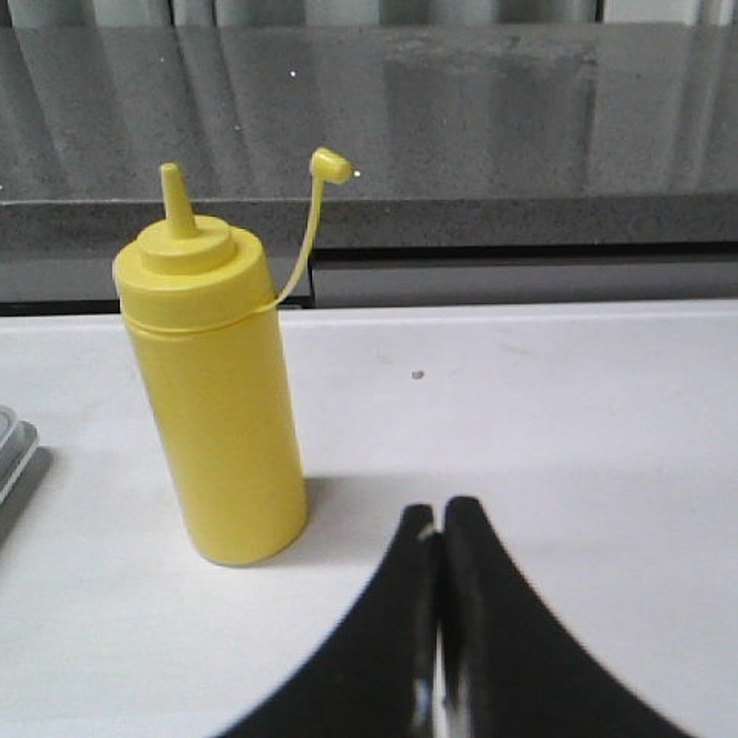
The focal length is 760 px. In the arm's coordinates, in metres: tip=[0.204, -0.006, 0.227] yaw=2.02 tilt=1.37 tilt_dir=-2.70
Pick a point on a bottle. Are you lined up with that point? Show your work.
Bottle: at (217, 398)
Spot straight below the gripper: below the image
Offset right in the image ≈ -0.101 m
Offset up in the image ≈ 0.183 m
Image right, in the arm's axes = (cos(yaw), sin(yaw)) = (cos(2.02), sin(2.02)) = (-0.434, 0.901)
Image up, in the arm's axes = (-sin(yaw), cos(yaw)) = (-0.901, -0.434)
Move = offset right · image right + offset up · image up = -0.101 · (-0.434, 0.901) + 0.183 · (-0.901, -0.434) = (-0.121, -0.170) m
New position = tip + move = (0.204, -0.006) + (-0.121, -0.170) = (0.083, -0.176) m
Distance to move = √((-0.121)² + (-0.170)²) = 0.209 m
Lined up (within 0.02 m)? 0.209 ≥ 0.02, so no
